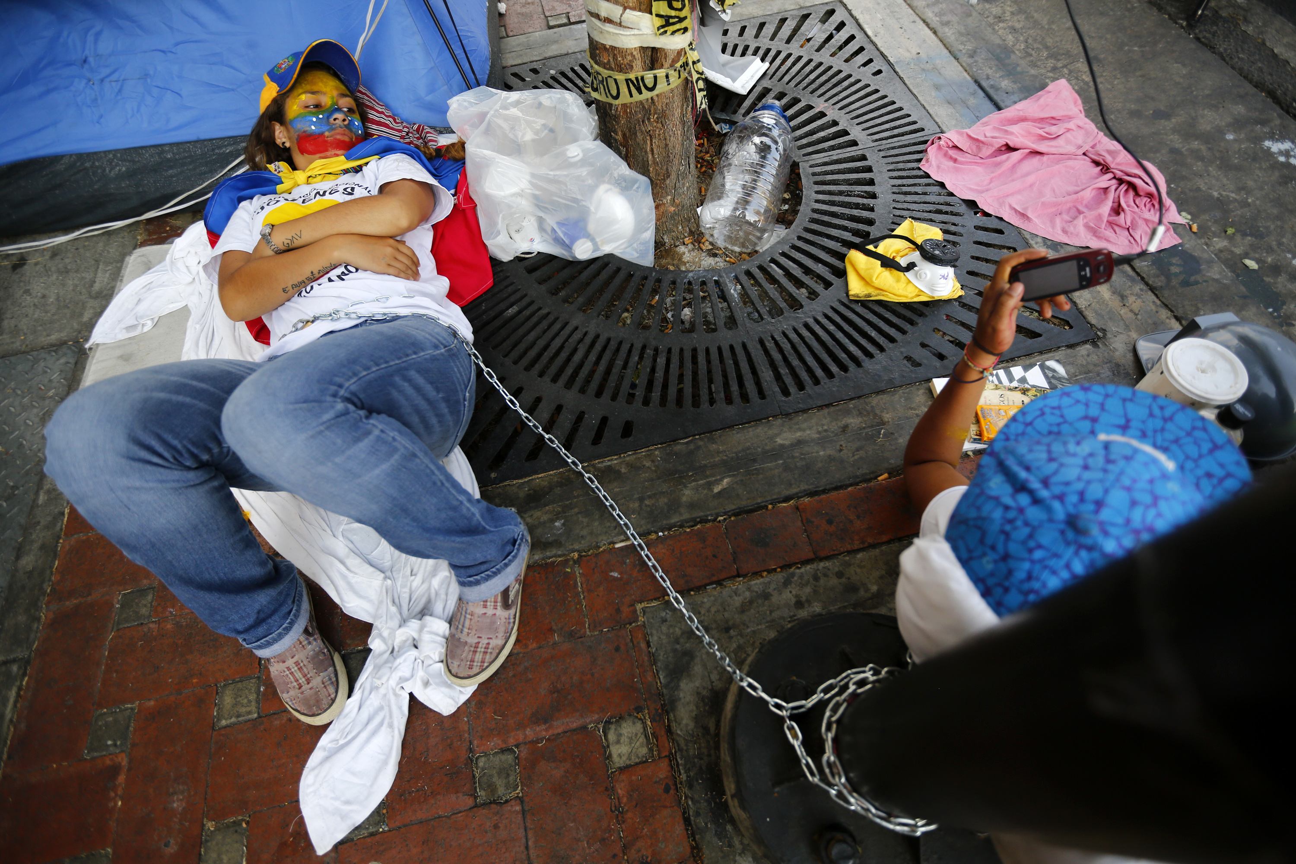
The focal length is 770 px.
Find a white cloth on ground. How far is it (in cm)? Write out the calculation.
Position in the image: (332, 563)
Opposite edges: (176, 243), (394, 776)
Size in pixels = √((394 − 176)² + (776 − 243)²) = 576 px
Physical size ≈ 90.4 cm
Distance from the camera = focal length × physical size / size in pixels = 770 × 90.4 / 576 = 120.8 cm
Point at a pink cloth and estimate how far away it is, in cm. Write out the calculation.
Position in the image: (1053, 175)
Opposite edges: (936, 136), (1182, 222)
Size in pixels = √((1182 − 936)² + (222 − 136)²) = 261 px
Physical size ≈ 53.7 cm
Distance from the camera = focal length × physical size / size in pixels = 770 × 53.7 / 261 = 158.4 cm
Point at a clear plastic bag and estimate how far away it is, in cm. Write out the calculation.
Position in the image: (551, 178)
Opposite edges: (450, 100), (652, 261)
Size in pixels = √((652 − 450)² + (261 − 100)²) = 258 px
Physical size ≈ 50.0 cm
Distance from the camera = focal length × physical size / size in pixels = 770 × 50.0 / 258 = 149.2 cm
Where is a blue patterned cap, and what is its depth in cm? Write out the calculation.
Position in the image: (1085, 488)
Opposite edges: (955, 551), (1217, 427)
Size in pixels = √((1217 − 955)² + (551 − 427)²) = 290 px
Physical size ≈ 25.3 cm
Distance from the camera = focal length × physical size / size in pixels = 770 × 25.3 / 290 = 67.2 cm
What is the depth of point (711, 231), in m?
1.64
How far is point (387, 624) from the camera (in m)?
1.19
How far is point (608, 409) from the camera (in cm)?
136.4
